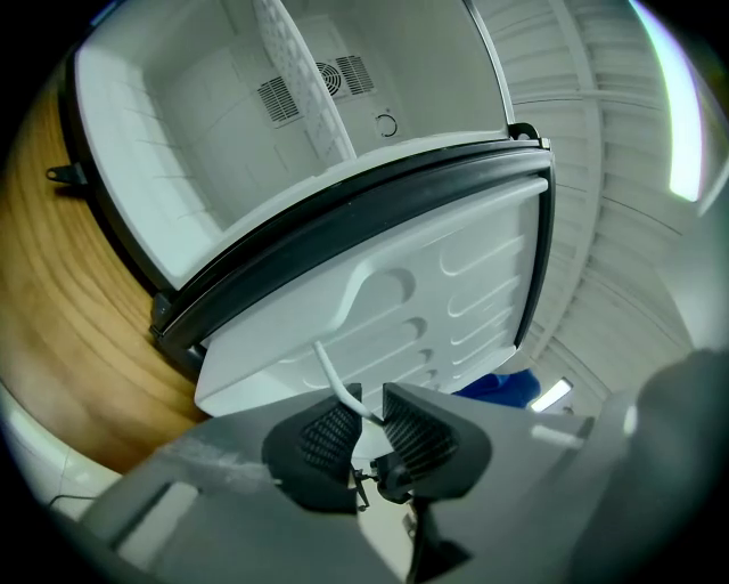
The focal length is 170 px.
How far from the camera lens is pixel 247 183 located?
0.777 feet

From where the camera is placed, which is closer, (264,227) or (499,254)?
(264,227)

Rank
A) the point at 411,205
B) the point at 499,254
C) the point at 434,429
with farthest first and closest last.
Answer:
the point at 499,254 > the point at 411,205 > the point at 434,429

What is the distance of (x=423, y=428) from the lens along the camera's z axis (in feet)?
0.22

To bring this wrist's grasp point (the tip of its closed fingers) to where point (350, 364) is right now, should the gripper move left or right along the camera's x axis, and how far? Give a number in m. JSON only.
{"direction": "left", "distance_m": 0.030}

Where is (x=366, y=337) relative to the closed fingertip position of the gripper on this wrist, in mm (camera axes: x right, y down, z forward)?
(-13, -15, 53)

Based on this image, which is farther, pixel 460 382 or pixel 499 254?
pixel 460 382

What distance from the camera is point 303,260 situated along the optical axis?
10.6 centimetres

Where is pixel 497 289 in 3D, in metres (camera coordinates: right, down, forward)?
(0.160, -0.010, 0.190)

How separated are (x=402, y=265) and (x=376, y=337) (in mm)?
75

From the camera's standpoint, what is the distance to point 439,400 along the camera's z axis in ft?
0.25

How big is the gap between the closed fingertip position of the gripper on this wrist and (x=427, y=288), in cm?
8.9

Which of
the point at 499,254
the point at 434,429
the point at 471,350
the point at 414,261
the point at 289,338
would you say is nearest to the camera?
the point at 434,429

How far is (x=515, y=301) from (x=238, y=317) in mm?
339

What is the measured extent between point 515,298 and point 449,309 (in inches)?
5.38

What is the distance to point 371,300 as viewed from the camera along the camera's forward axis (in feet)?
0.48

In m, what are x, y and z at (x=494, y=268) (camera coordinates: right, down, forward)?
(0.142, -0.033, 0.172)

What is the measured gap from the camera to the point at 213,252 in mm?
121

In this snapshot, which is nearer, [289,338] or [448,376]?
[289,338]

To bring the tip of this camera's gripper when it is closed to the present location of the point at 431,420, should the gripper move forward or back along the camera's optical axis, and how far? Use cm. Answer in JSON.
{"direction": "back", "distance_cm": 4.7}

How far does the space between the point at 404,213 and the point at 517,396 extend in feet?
0.78

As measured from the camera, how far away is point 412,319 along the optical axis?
0.17 m

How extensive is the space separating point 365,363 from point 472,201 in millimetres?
182

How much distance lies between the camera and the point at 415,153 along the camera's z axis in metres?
0.13

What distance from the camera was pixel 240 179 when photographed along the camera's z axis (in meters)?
0.23

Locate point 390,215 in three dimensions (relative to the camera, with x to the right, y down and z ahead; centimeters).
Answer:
(1.2, -5.4, 10.7)

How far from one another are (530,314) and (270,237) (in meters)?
0.38
